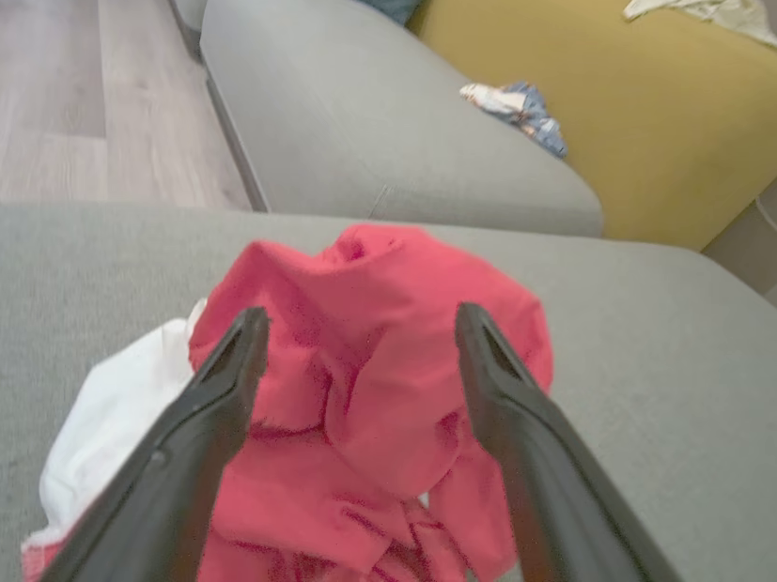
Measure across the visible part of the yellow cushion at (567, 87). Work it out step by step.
True span ~ 101.6 cm
Endpoints: (413, 18), (771, 179)
Span in pixels = sqrt((771 - 413)**2 + (179 - 18)**2) = 393 px
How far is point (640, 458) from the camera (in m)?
0.338
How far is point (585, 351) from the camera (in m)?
0.425
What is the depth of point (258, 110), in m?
0.934
